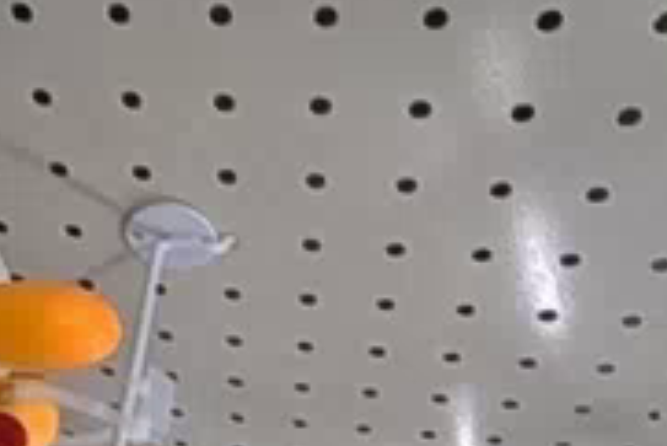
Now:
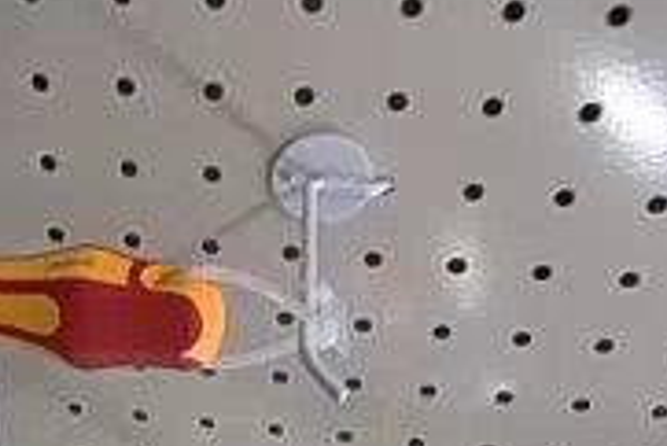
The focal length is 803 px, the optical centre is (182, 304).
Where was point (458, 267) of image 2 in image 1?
[309, 300]
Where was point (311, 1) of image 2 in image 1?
[130, 99]
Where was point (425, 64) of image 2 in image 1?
[246, 148]
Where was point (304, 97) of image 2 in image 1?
[141, 174]
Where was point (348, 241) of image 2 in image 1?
[204, 283]
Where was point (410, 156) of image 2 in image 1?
[248, 218]
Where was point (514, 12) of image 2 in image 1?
[320, 107]
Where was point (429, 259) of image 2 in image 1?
[283, 294]
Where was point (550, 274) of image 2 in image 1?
[393, 305]
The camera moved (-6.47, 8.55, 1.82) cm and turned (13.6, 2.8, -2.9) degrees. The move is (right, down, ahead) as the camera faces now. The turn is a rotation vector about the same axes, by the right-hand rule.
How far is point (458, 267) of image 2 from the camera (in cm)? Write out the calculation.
In image 1: (309, 300)
Lens distortion: small
Without the rotation = (309, 300) rotated by (-13.6, -2.8, 2.9) degrees = (267, 499)
Parallax in y = 499 - 267 = 232 px
Pixels from centre = 499 - 304 = 195 px
Depth = (focal length * move down - pixels from centre * move ahead) / parallax = (803 * 8.55 - 195 * 1.82) / 232 = (6865.65 - 354.9) / 232 = 6510.75 / 232 = 28.1 cm
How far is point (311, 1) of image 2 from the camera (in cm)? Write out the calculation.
In image 1: (130, 99)
Lens distortion: small
Without the rotation = (130, 99) rotated by (-13.6, -2.8, 2.9) degrees = (98, 290)
Parallax in y = 290 - 1 = 289 px
Pixels from centre = 290 - 304 = -14 px
Depth = (focal length * move down - pixels from centre * move ahead) / parallax = (803 * 8.55 - (-14) * 1.82) / 289 = (6865.65 - (-25.48)) / 289 = 6891.13 / 289 = 23.8 cm
